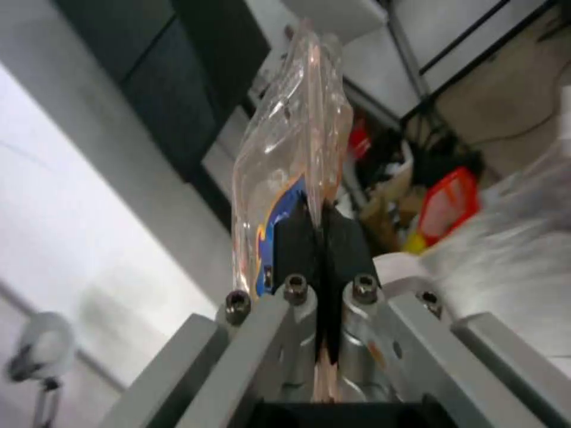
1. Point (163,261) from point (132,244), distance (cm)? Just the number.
7.9
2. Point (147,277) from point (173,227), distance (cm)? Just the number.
11.7
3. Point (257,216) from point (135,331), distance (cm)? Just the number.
87.7
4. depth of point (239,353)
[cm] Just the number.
6.7
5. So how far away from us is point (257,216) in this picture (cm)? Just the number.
14.7
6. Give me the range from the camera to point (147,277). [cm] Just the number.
75.2
